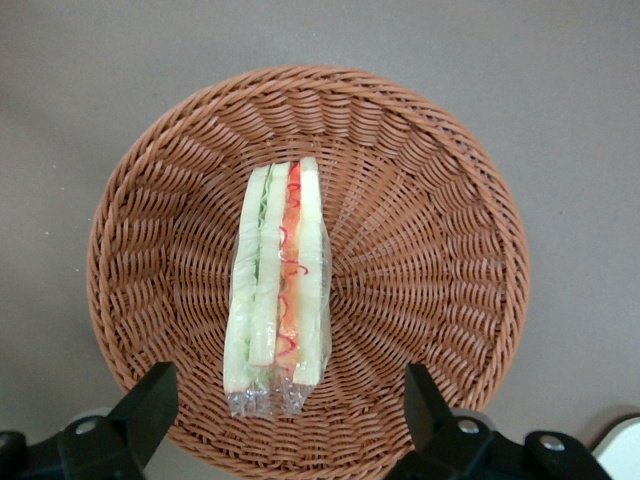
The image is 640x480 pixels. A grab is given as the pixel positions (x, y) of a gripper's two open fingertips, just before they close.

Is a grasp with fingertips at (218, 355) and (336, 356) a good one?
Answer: Yes

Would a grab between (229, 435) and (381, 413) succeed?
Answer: No

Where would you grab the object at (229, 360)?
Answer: [[198, 332], [354, 297]]

